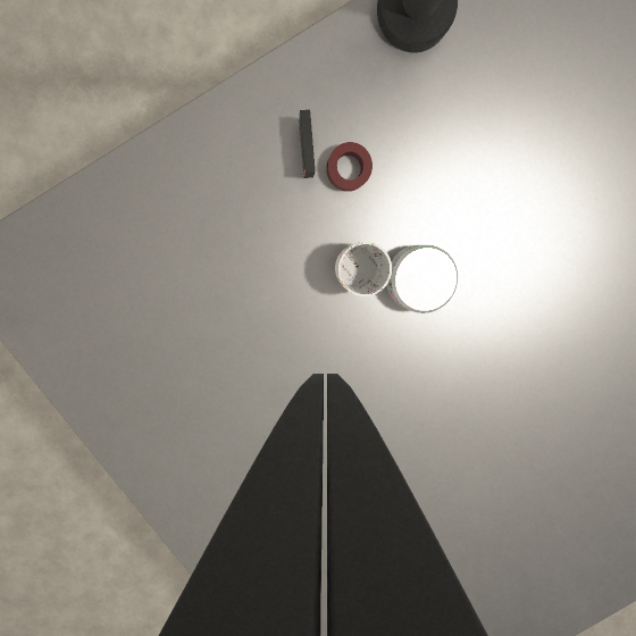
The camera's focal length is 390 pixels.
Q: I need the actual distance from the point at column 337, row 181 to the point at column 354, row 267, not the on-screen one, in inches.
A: ~4.2 inches
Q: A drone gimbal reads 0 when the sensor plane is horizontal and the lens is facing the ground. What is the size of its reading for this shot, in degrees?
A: ~11 degrees
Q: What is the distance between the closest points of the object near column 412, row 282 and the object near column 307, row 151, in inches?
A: ~5.6 inches
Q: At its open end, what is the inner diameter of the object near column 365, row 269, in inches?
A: ~2.3 inches
